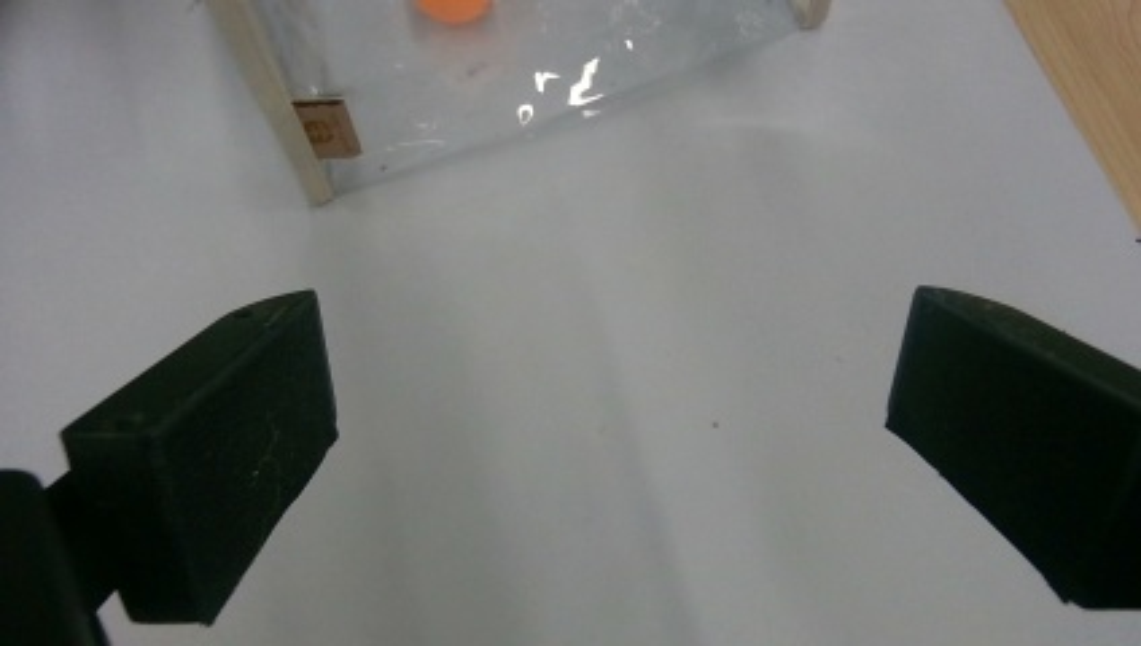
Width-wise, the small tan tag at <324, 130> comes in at 1.8 centimeters.
